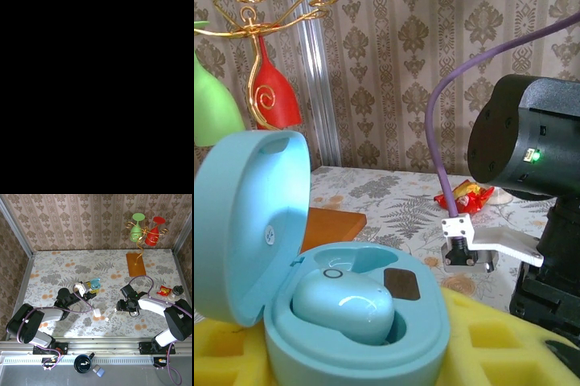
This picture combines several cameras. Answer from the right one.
Question: how long is the blue earbud at (344, 304)
Use centimetres. Just the number.
Answer: 2.1

Question: Tell me the distance from the camera to the lid at (242, 218). Use centimetres. Just the number.
Answer: 6.8

